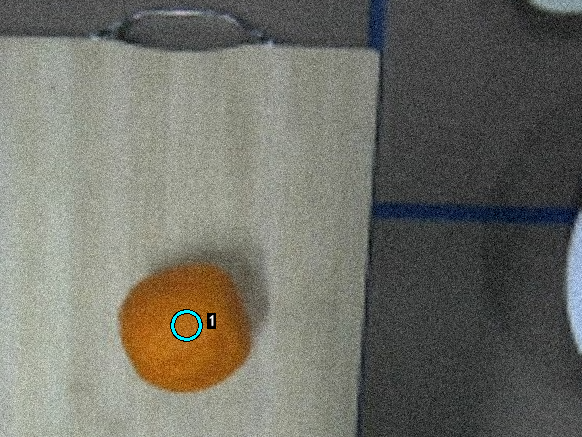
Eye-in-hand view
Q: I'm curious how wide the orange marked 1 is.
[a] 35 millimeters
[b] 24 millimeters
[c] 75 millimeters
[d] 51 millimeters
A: [c] 75 millimeters
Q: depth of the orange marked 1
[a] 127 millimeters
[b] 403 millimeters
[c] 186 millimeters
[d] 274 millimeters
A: [b] 403 millimeters
